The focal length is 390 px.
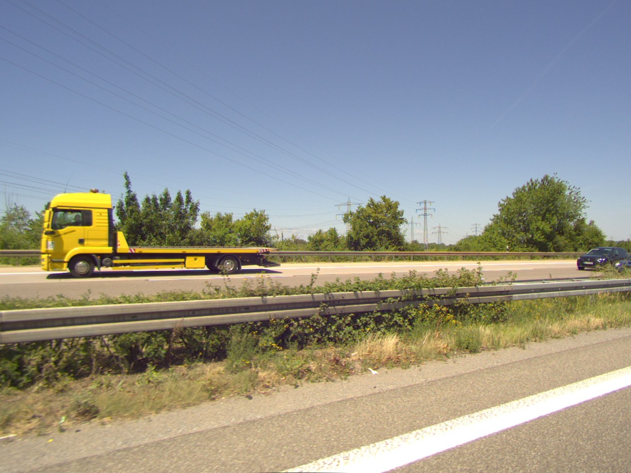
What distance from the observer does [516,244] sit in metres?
43.2

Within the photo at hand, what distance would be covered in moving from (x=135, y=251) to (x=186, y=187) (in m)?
12.4

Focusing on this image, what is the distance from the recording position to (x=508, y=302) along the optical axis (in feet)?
26.4

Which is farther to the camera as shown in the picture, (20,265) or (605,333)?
(20,265)

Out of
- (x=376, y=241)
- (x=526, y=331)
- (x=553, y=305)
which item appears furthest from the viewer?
(x=376, y=241)

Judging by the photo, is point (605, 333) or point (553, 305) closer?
point (605, 333)

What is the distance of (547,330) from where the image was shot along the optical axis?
6.83 meters

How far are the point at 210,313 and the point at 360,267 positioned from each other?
15960mm

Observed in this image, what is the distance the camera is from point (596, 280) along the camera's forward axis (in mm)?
9599

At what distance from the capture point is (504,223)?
1871 inches

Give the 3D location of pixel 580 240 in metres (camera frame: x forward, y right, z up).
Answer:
(52.13, 34.65, -0.49)

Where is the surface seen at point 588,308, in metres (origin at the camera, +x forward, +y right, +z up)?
(8.27, 5.67, -1.44)

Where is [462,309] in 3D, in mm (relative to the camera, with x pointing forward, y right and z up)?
(7125, 2659, -1270)

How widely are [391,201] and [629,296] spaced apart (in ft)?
88.9

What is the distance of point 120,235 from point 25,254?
5025mm

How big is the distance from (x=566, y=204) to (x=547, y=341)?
176ft

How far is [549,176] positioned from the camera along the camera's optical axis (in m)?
50.6

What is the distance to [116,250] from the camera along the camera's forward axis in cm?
1432

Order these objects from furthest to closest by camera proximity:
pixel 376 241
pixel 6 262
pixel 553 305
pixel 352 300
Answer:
pixel 376 241 → pixel 6 262 → pixel 553 305 → pixel 352 300

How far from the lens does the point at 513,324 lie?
6.72 meters

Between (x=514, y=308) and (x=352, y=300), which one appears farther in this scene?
(x=514, y=308)

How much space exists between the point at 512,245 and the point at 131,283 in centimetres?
4165

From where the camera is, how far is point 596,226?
176ft
